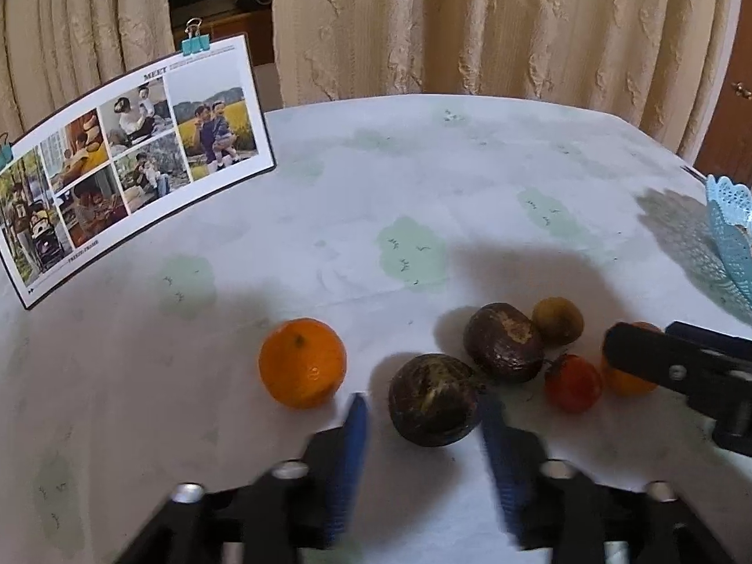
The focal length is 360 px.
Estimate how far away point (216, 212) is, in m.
0.25
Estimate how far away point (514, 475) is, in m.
0.08
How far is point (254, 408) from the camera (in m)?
0.15
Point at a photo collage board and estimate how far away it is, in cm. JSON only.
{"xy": [174, 130], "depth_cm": 22.2}
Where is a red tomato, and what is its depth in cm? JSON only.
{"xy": [571, 382], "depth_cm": 14.8}
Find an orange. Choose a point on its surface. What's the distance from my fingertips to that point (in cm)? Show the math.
Where the fingertips would meet: pixel (423, 404), depth ≈ 13.1 cm
Orange: pixel (303, 358), depth ≈ 13.7 cm
Forward = object depth - fingertip depth = 13.7 - 13.1 = 0.6 cm
Right of the fingertips ≈ -4.8 cm
Down from the fingertips ≈ -1.6 cm
Straight-line distance = √(forward² + right² + down²) = √(0.6² + (-4.8)² + (-1.6)²) = 5.1 cm
